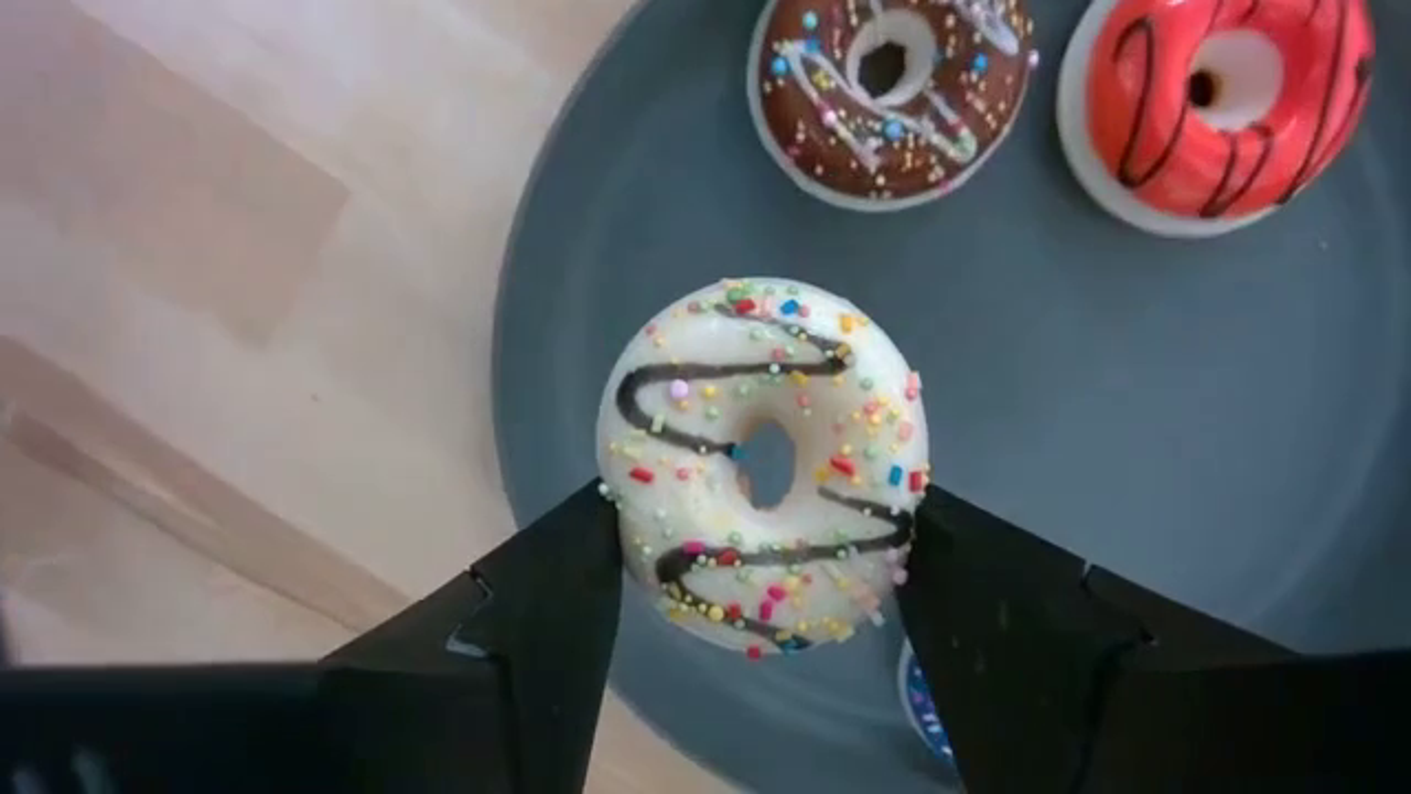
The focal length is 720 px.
### If the image's left-right axis were kept as is, which side of the brown donut at [889, 78] would the red donut at [1226, 78] be on: left or right?
Right.

### If you trim the photo inward from its left edge, which gets cut off first, the red donut at [1226, 78] or the cream donut at [761, 351]?
The cream donut.

### Cropping in from just one edge, from which edge, top or bottom, would the cream donut at [761, 351] survive longer than the red donut at [1226, 78]?
Top.

